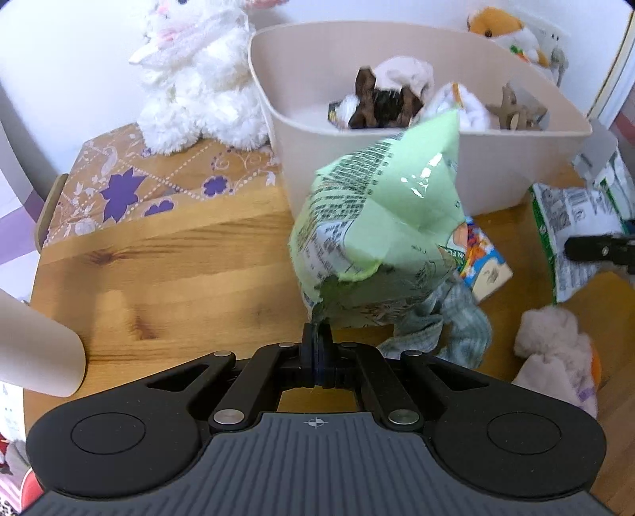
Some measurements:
**Estimate how far from the lens point [474, 385] is.**
Somewhere near 6.5 centimetres.

**Estimate how far from the lens point [295, 353] is.**
Somewhere near 10.0 centimetres.

**Estimate how far from the lens point [411, 425] is.**
Somewhere near 5.0 centimetres.

